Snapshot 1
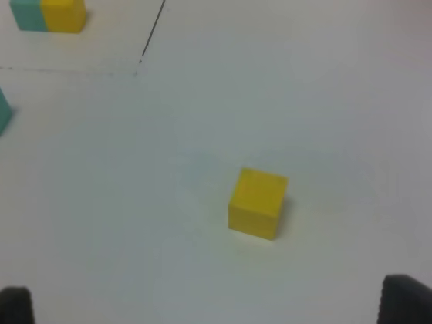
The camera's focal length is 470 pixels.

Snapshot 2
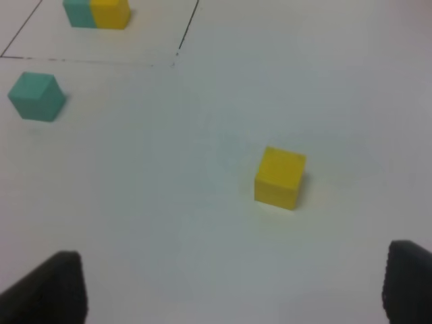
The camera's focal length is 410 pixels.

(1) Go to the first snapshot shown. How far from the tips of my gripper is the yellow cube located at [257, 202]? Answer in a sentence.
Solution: Distance is 25.8 centimetres.
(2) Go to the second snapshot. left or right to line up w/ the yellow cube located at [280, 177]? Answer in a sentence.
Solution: It's right for the yellow cube located at [280, 177].
